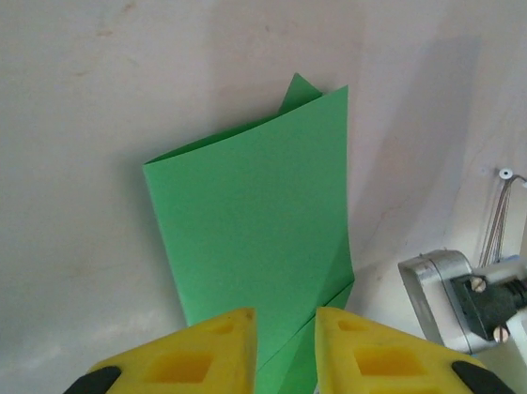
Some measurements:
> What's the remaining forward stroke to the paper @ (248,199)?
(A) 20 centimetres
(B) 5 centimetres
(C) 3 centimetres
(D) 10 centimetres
B
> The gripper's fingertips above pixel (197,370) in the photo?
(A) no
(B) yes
B
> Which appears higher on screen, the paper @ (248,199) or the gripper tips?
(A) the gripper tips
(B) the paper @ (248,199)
B
